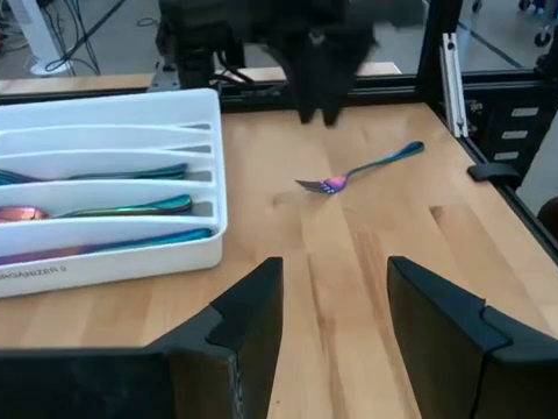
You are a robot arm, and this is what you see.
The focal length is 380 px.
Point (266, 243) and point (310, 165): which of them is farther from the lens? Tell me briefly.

That would be point (310, 165).

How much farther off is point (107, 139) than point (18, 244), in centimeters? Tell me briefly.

Looks like 13.5 cm.

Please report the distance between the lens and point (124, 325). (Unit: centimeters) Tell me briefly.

The camera is 31.6 cm from point (124, 325).

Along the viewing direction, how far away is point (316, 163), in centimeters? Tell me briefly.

Estimated at 47.7 cm.

